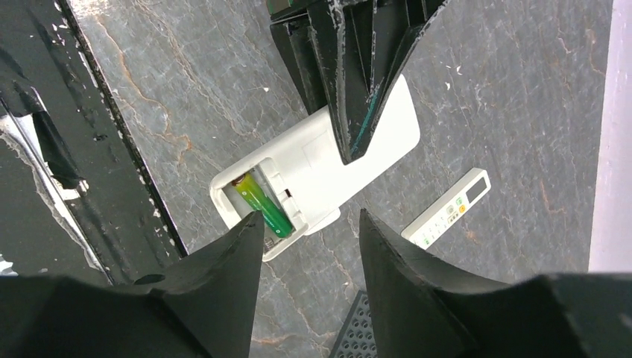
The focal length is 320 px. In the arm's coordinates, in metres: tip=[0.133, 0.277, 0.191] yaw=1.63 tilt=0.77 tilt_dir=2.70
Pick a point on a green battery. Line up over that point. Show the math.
Green battery: pixel (249, 189)
Spot straight below the gripper: (292, 202)
Gap right in the picture ~ -0.022 m
Gap up in the picture ~ 0.010 m
Picture right, in the arm's axes = (cos(yaw), sin(yaw)) = (cos(1.63), sin(1.63)) = (-0.059, 0.998)
Picture up, in the arm's axes = (-sin(yaw), cos(yaw)) = (-0.998, -0.059)
Move = gap right * picture right + gap up * picture up = -0.022 * (-0.059, 0.998) + 0.010 * (-0.998, -0.059) = (-0.009, -0.023) m
New position = tip + move = (0.133, 0.277) + (-0.009, -0.023) = (0.124, 0.254) m
Distance to move = sqrt((-0.009)**2 + (-0.023)**2) = 0.025 m
Lined up already (within 0.02 m)? 0.025 >= 0.02, so no
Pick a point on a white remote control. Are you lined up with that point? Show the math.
White remote control: pixel (440, 216)
Spot straight below the gripper: (292, 202)
Gap right in the picture ~ 0.260 m
Gap up in the picture ~ -0.093 m
Picture right, in the arm's axes = (cos(yaw), sin(yaw)) = (cos(1.63), sin(1.63)) = (-0.059, 0.998)
Picture up, in the arm's axes = (-sin(yaw), cos(yaw)) = (-0.998, -0.059)
Move = gap right * picture right + gap up * picture up = 0.260 * (-0.059, 0.998) + (-0.093) * (-0.998, -0.059) = (0.077, 0.265) m
New position = tip + move = (0.133, 0.277) + (0.077, 0.265) = (0.210, 0.542) m
Distance to move = sqrt(0.077**2 + 0.265**2) = 0.276 m
Lined up (within 0.02 m)? 0.276 >= 0.02, so no
